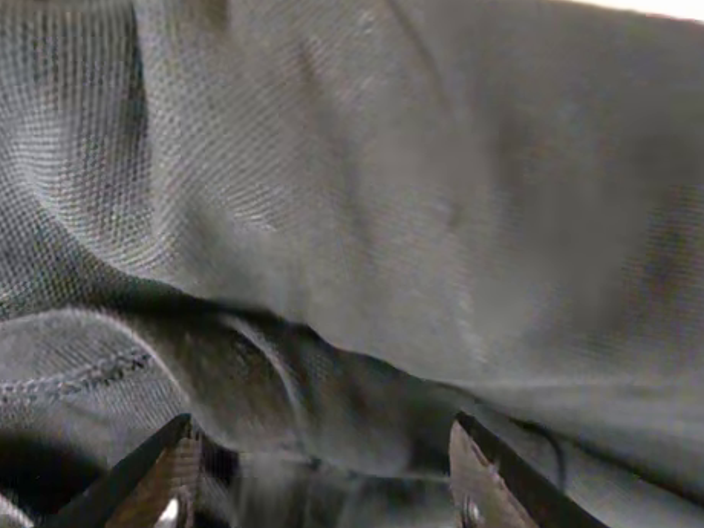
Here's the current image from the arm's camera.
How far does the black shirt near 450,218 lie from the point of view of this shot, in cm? 7.8 centimeters
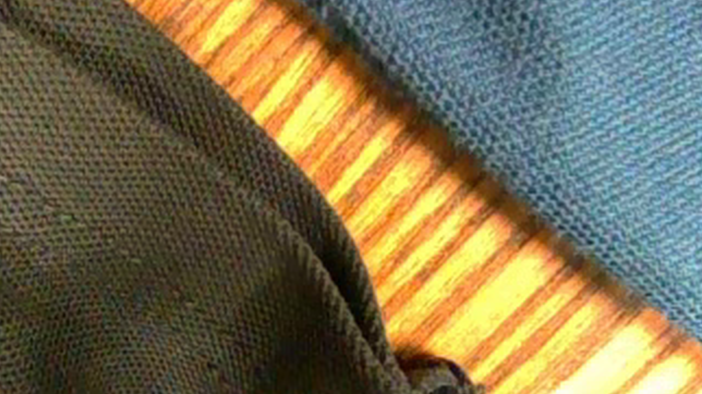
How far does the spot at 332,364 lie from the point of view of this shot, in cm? 8.3 centimeters
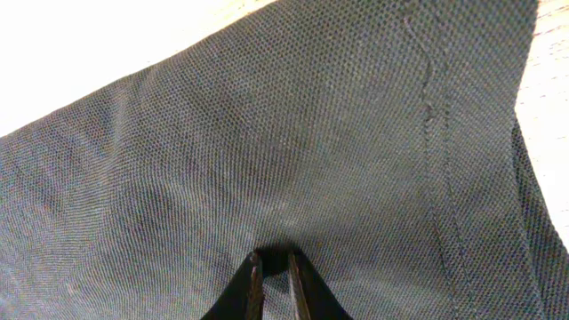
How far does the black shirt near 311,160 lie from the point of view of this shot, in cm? 7.8 centimeters
